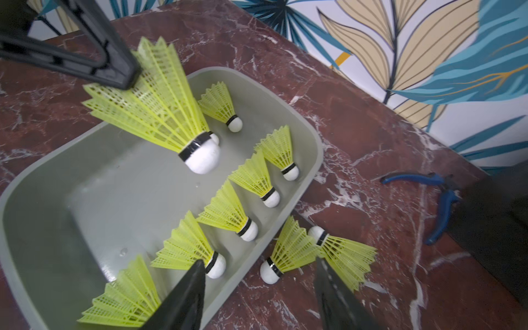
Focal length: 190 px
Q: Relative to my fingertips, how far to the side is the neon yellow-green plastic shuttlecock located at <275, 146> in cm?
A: right by 2.3
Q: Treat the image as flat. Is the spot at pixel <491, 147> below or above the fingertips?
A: above
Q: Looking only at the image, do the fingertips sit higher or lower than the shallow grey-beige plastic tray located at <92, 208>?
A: lower
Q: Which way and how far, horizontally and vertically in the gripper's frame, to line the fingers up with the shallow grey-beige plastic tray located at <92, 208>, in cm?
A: left by 23.3, down by 7.9
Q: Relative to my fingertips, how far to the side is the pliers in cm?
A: right by 33.3
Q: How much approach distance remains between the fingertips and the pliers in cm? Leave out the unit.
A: 21.2
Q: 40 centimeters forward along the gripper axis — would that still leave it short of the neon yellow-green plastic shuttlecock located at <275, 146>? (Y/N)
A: N
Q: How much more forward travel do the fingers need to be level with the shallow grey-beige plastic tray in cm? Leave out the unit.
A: 13.9
